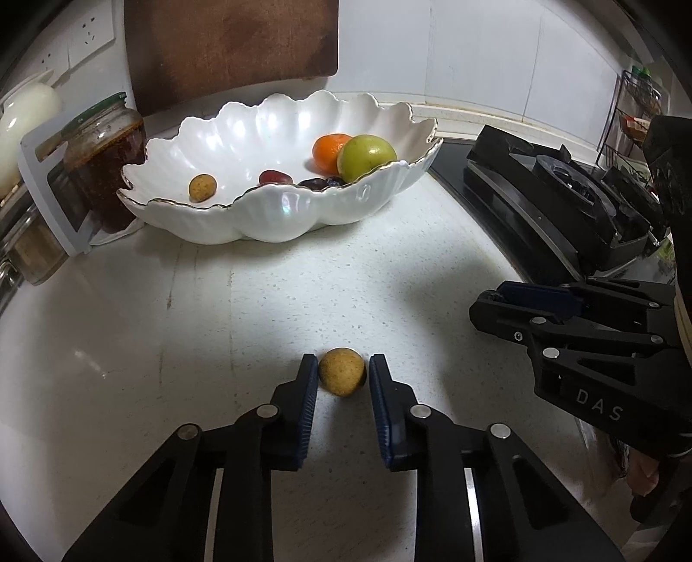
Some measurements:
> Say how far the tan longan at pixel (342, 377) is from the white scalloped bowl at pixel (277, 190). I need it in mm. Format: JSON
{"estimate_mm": 87}
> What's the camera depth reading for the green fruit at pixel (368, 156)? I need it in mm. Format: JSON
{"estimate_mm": 178}
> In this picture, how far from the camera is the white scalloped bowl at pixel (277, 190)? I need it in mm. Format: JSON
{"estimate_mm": 108}
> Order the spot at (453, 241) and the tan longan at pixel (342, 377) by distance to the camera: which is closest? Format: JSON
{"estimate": "tan longan at pixel (342, 377)"}
